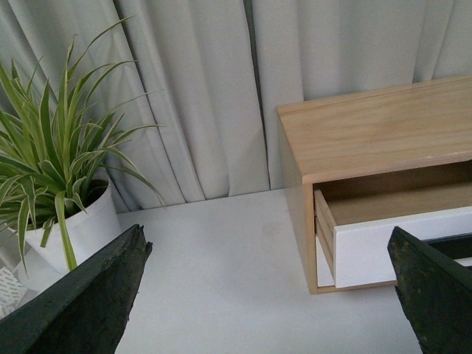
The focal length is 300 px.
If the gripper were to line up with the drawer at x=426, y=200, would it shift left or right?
right
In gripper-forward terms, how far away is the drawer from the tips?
0.244 m
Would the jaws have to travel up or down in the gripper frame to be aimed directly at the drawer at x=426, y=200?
down
